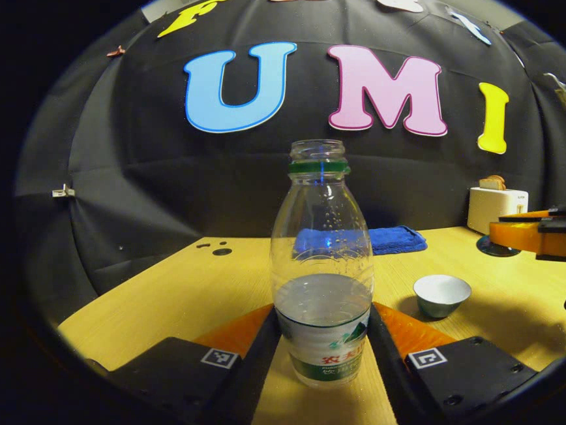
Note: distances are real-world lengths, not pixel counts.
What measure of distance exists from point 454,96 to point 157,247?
3.835 ft

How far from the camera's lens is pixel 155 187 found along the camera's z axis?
60.6cm

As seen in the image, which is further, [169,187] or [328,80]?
[169,187]

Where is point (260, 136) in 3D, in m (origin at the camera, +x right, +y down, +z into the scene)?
(-0.065, -0.219, 0.509)

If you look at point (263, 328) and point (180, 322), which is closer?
point (263, 328)

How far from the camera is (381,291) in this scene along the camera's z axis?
29.5cm

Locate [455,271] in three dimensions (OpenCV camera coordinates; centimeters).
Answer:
(33.0, 13.7, 29.6)

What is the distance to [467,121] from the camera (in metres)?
0.400

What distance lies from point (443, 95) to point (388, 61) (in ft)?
0.665

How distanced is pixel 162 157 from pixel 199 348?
0.646 meters

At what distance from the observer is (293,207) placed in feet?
0.354

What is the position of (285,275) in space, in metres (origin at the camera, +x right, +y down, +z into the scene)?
(0.001, 0.038, 0.109)

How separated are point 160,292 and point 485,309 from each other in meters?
0.558

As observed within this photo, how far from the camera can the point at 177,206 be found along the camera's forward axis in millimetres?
623

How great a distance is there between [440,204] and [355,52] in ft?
1.918

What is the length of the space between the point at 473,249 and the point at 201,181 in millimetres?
776

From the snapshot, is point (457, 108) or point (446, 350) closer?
point (446, 350)

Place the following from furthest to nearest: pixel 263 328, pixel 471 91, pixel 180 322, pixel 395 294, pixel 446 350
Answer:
pixel 471 91, pixel 395 294, pixel 180 322, pixel 263 328, pixel 446 350

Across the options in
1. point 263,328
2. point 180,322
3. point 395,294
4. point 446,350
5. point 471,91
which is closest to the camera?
point 446,350

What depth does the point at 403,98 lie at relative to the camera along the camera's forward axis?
1.369 ft

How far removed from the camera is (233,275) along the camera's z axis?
416 millimetres

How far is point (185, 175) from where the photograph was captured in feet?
1.895

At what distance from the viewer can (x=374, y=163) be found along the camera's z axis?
1.651 feet
